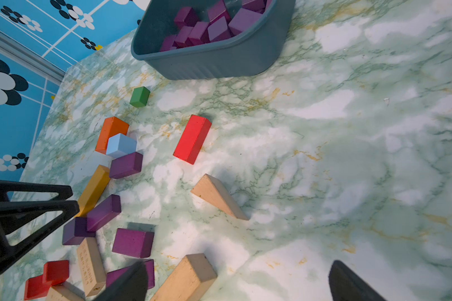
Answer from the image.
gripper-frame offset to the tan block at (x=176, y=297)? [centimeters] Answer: 5 to the left, 9 down, 4 forward
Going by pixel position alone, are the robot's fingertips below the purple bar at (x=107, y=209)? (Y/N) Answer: Y.
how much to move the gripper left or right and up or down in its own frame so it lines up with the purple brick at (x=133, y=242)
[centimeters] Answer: 13 to the left, 10 down
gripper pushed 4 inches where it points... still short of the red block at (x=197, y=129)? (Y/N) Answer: Y.
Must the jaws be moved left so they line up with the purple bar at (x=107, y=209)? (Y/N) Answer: Y.
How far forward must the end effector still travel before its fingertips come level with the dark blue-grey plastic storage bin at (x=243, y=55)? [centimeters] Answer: 18
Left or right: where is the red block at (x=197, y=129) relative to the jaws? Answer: left
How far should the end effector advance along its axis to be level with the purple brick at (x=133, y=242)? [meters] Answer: 0.11
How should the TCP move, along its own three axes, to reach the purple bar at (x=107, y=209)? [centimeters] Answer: 19 to the left, 9 down, 16 forward
